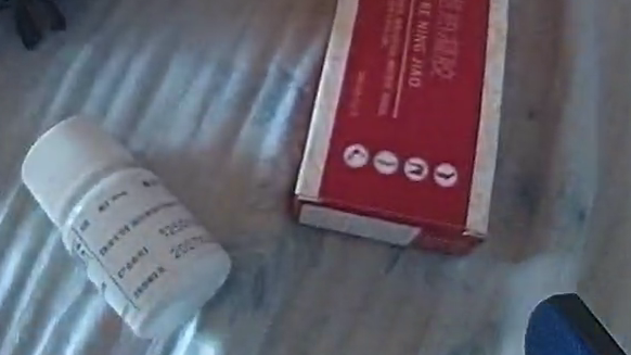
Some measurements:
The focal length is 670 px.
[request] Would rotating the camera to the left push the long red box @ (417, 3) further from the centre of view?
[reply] yes
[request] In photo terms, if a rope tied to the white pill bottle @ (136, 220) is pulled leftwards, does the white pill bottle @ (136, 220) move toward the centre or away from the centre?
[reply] away from the centre
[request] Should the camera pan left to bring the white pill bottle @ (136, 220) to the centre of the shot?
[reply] yes
